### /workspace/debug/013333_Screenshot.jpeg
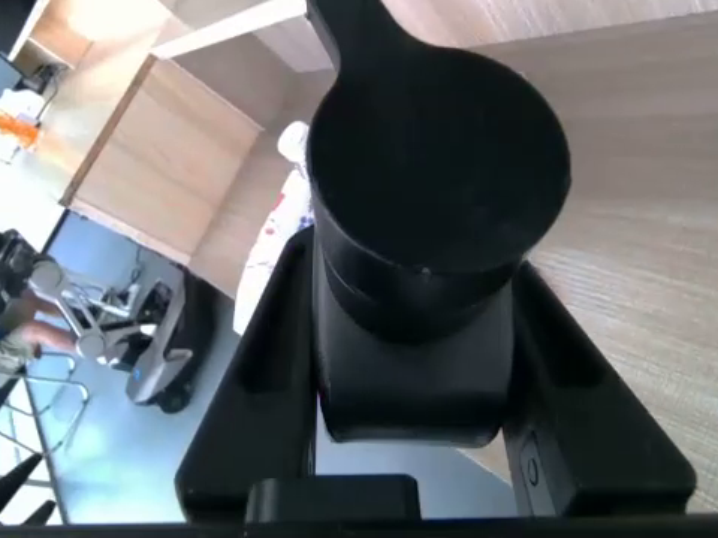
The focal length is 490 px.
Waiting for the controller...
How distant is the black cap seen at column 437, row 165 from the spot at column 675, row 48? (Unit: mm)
567 mm.

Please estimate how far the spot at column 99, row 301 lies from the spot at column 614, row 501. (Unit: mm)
3133 mm.

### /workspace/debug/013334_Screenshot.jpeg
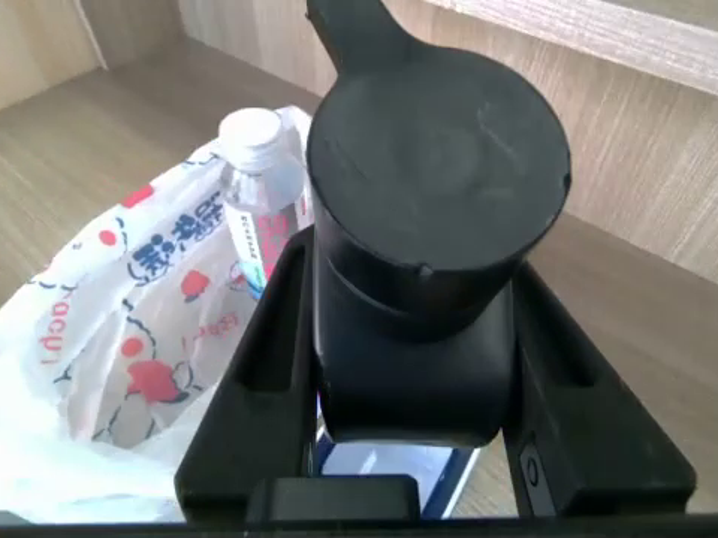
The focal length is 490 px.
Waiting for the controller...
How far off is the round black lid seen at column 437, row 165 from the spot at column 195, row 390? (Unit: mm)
381 mm.

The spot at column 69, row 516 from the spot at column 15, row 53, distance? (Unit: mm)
618 mm.

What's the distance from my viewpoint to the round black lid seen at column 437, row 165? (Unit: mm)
61 mm.

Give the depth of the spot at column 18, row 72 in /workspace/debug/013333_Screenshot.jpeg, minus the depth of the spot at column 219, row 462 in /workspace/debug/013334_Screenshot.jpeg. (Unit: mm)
1980 mm.

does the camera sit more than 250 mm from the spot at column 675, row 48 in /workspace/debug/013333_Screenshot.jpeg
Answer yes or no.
Yes.

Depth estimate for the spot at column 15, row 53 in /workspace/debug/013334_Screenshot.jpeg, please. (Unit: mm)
635 mm.

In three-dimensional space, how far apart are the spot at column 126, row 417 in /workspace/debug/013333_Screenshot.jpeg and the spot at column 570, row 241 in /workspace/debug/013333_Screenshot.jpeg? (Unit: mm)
2559 mm.

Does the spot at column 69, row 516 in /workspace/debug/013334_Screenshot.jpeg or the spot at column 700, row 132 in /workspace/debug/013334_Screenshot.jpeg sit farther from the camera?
The spot at column 700, row 132 in /workspace/debug/013334_Screenshot.jpeg.

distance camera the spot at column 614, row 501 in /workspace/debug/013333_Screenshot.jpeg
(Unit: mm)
67 mm.

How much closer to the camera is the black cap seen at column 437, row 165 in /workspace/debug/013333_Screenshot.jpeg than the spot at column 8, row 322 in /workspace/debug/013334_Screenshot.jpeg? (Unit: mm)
216 mm.

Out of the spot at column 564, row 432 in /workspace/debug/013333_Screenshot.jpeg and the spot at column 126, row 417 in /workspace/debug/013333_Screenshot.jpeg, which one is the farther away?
The spot at column 126, row 417 in /workspace/debug/013333_Screenshot.jpeg.

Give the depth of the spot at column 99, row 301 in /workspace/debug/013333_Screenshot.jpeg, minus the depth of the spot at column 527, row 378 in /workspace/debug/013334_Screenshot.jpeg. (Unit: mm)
2711 mm.

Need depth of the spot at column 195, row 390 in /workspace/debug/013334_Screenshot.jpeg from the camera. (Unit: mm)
396 mm.

